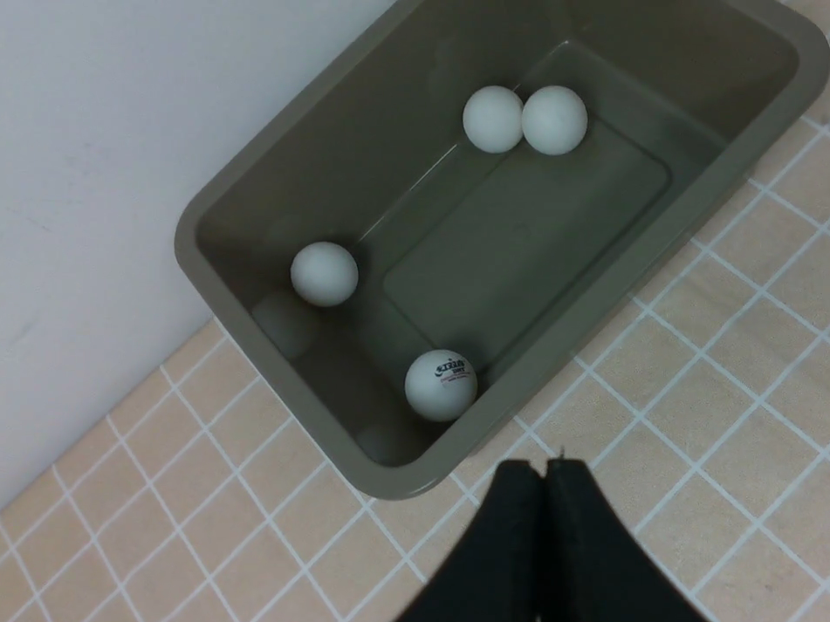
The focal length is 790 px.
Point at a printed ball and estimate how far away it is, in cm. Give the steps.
Location: (439, 386)
Opposite edges: (415, 411), (466, 359)
Apparent span = √((466 − 415)² + (411 − 359)²) = 73 px
True span ≈ 3.9 cm
Distance from the camera = focal length × true span / apparent span = 790 × 3.9 / 73 = 42.2 cm
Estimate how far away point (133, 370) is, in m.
0.518
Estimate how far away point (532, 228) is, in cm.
48.0
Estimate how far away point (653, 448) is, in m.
0.412
